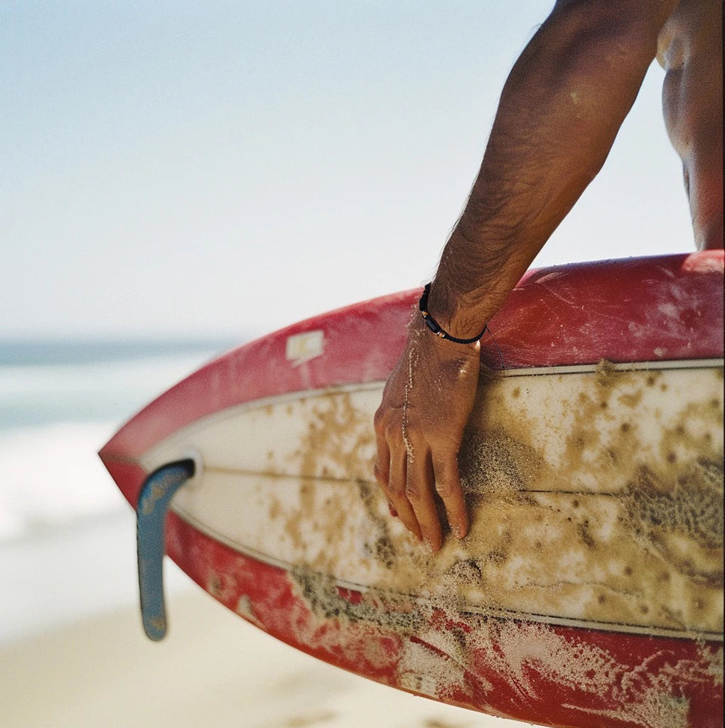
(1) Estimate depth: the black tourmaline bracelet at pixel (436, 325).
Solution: Around 97.5 cm.
